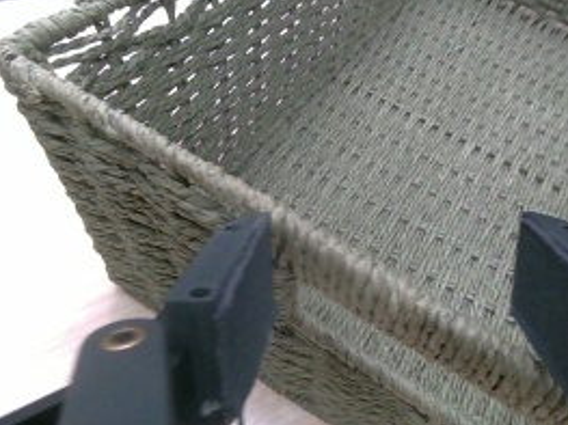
(1) I'd like to know which is nearer the camera: the surface at 327,35 or the surface at 404,50.
Solution: The surface at 327,35
(2) Find the distance between the woven basket located at 454,143 and the camera. No need to be exact.
Solution: Around 30 cm
(3) What's the distance from my viewpoint to the surface at 359,186? No need to be exact.
Solution: Around 27 cm
(4) Pick the nearer of the surface at 480,206 and the surface at 547,65.
Solution: The surface at 480,206
(5) I wonder if the surface at 379,31 is further away from the camera than the surface at 37,322.
Solution: Yes
